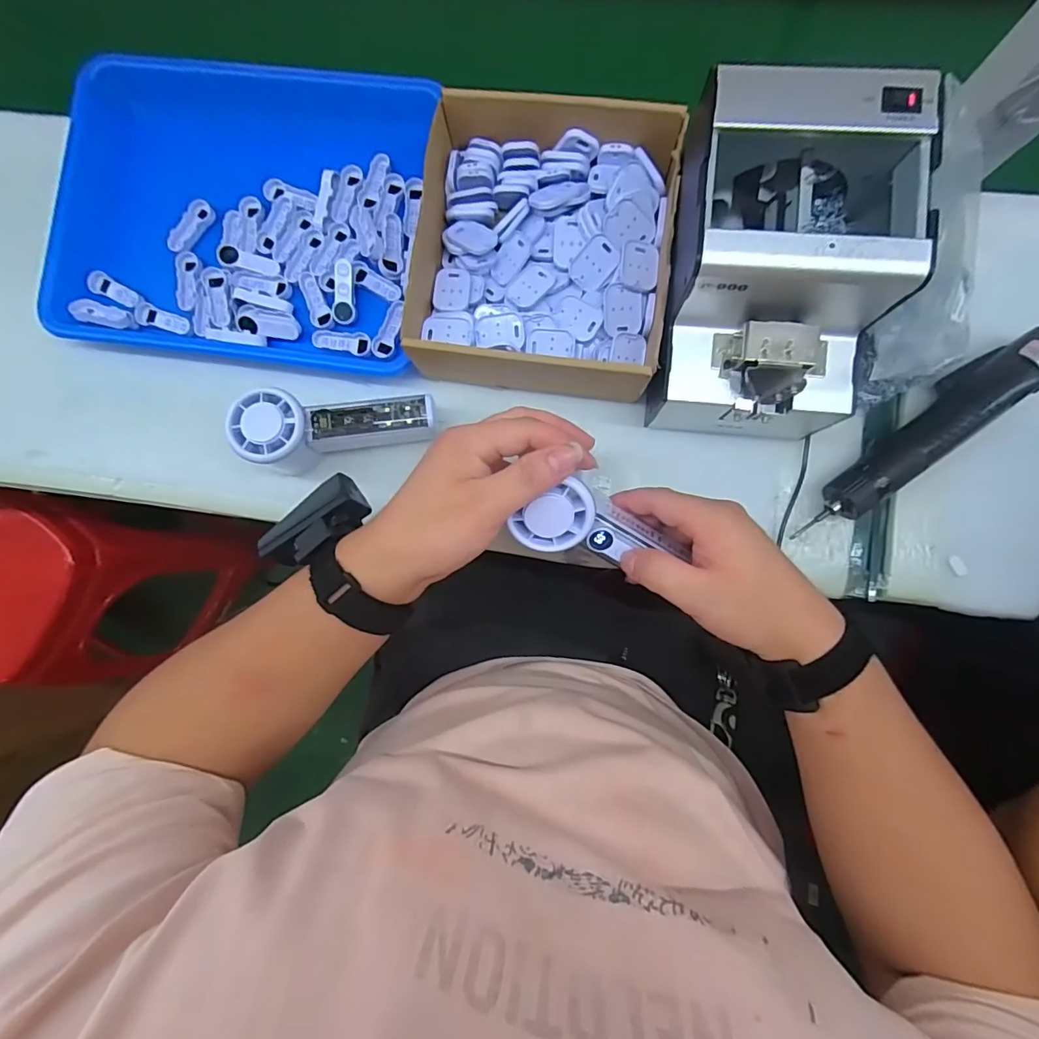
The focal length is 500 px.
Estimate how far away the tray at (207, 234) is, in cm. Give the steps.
Edge pixels: (57, 183), (415, 226)
Real size ≈ 32.0 cm
Size in the image = sqrt((415 - 57)^2 + (226 - 183)^2) = 361 px
Distance from the camera = focal length * real size / size in the image = 500 * 32.0 / 361 = 44.3 cm
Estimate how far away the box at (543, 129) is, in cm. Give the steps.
Edge pixels: (559, 94), (525, 390)
Real size ≈ 23.4 cm
Size in the image = sqrt((559 - 525)^2 + (390 - 94)^2) = 298 px
Distance from the camera = focal length * real size / size in the image = 500 * 23.4 / 298 = 39.3 cm
